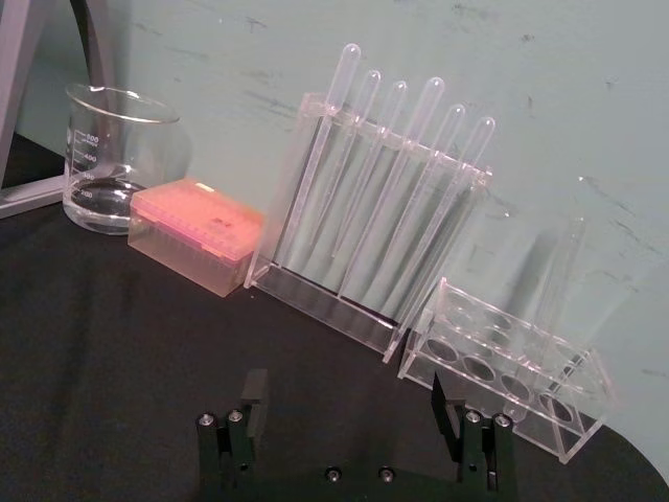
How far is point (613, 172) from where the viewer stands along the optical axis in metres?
0.327

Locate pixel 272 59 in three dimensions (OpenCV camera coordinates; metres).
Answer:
(-0.055, -0.178, 0.379)

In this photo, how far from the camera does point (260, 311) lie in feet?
1.221

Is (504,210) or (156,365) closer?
(156,365)

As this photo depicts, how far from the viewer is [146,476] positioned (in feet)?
0.720

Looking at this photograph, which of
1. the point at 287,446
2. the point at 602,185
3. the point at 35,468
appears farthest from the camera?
the point at 602,185

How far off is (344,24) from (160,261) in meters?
0.267

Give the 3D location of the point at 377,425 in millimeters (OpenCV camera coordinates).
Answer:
(34, 129, 305)

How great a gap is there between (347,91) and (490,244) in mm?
190

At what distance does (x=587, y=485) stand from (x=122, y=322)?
38.4 cm

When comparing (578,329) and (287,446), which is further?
(578,329)

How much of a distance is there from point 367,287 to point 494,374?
0.479ft

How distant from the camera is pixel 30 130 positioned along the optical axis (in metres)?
0.495

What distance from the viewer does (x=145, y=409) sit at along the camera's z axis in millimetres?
252

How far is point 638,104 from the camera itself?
30.6 cm

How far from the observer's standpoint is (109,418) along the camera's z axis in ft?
0.784

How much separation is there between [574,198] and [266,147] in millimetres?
284

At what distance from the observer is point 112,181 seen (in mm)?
367

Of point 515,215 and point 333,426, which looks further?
point 515,215

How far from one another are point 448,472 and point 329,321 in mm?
160

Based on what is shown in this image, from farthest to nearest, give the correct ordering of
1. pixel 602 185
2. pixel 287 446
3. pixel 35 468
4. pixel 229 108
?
pixel 229 108 > pixel 602 185 > pixel 287 446 > pixel 35 468

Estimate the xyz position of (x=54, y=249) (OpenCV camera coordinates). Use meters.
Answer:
(-0.235, -0.001, 0.346)

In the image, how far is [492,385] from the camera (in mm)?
359
